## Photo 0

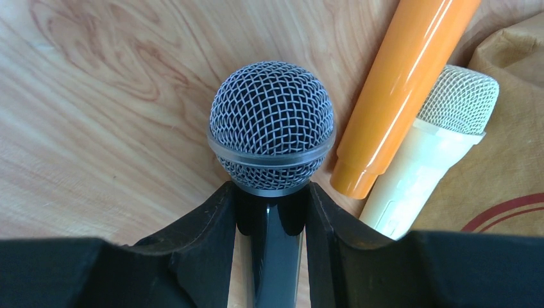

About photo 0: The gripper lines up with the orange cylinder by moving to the right.
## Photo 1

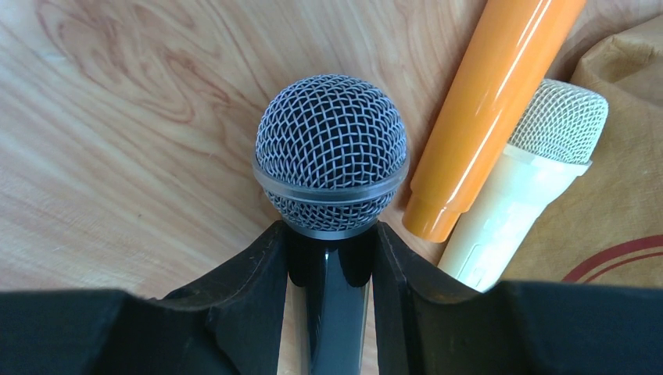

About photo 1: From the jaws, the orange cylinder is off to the right as seen in the photo.
